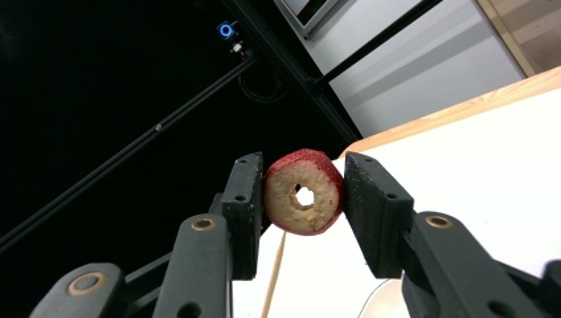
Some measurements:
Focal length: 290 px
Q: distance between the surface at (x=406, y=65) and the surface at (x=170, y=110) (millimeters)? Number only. 1187
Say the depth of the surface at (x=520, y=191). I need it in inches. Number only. 8.6
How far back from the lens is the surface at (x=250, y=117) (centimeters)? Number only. 144.7
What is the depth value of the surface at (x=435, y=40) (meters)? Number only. 1.328
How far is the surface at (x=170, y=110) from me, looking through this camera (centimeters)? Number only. 126.9
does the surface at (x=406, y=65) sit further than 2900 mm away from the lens no
